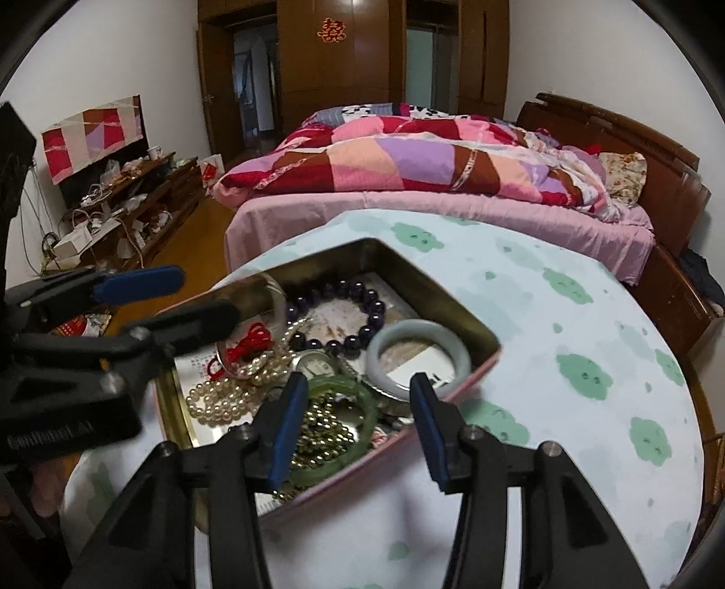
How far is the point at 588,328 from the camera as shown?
20.6 centimetres

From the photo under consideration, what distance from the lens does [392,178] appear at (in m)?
0.755

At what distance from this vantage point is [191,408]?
0.153 metres

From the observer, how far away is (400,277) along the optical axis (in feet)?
0.750

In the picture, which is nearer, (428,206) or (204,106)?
(428,206)

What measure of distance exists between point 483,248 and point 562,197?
90.4 cm

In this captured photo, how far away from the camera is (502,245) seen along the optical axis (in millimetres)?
298

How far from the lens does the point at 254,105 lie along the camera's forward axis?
3.302 meters

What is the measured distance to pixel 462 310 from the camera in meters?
0.177

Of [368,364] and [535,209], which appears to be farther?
[535,209]

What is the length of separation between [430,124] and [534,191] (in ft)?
1.612

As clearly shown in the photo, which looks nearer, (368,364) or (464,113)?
(368,364)

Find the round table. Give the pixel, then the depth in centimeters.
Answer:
[589, 362], 18.1 centimeters

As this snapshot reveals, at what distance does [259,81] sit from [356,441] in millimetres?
5002

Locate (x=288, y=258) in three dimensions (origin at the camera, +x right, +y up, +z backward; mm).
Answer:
(-68, 53, -282)

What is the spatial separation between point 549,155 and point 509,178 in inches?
22.89

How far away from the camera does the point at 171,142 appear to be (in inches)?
69.05

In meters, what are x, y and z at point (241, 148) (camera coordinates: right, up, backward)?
(-1.590, 2.270, -3.214)
